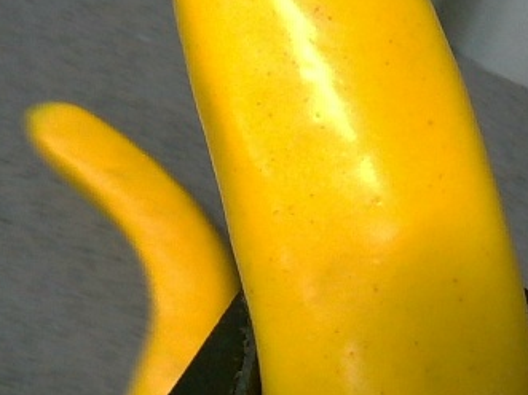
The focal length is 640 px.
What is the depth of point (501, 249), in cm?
7.6
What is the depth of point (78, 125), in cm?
32.0
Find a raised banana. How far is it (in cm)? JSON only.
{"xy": [338, 180], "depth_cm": 7.2}
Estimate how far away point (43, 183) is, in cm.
33.5
